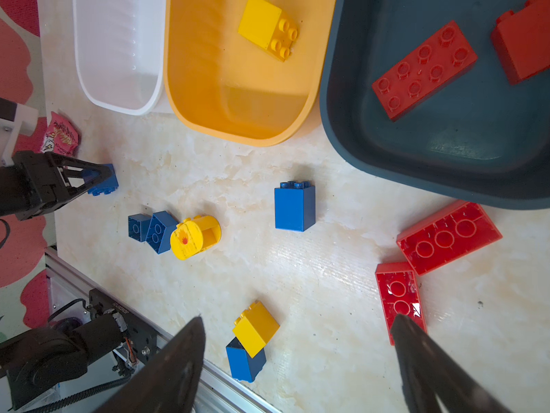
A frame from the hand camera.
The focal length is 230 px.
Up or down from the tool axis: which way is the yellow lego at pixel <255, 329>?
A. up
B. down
B
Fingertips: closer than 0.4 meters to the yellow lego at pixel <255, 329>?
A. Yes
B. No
A
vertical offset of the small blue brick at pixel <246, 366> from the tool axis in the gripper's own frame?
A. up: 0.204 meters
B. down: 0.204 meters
B
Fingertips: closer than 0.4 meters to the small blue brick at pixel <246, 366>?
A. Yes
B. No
A
